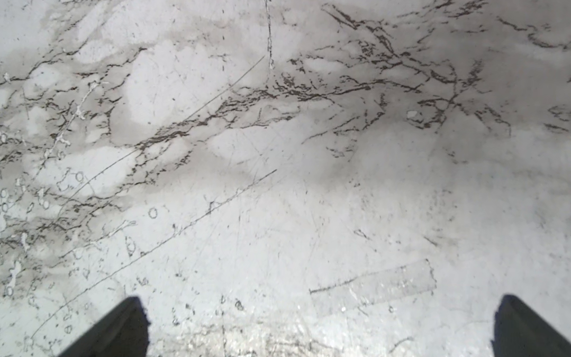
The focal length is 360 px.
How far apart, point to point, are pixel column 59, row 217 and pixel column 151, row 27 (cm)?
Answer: 11.9 centimeters
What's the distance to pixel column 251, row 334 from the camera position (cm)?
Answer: 19.3 centimeters
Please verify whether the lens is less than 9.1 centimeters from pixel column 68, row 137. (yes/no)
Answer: No
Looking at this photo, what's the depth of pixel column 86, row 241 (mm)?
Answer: 224 millimeters
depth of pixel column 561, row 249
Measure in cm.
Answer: 14.2 centimeters
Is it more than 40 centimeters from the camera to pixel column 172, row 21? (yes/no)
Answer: No
